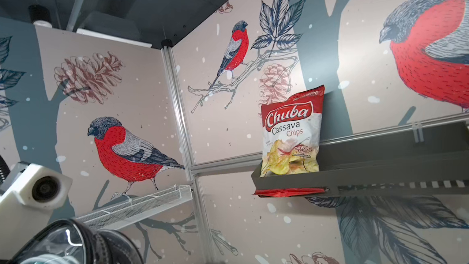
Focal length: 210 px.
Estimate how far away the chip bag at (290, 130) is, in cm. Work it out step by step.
Actual span: about 15.3 cm
Endpoints: (263, 130), (319, 131)
Apparent span = sqrt((319 - 263)^2 + (131 - 130)^2) = 56 px
Distance from the camera = focal length * actual span / apparent span = 210 * 15.3 / 56 = 57.4 cm
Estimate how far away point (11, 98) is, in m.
0.562
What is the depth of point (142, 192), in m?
0.788
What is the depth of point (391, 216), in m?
0.500
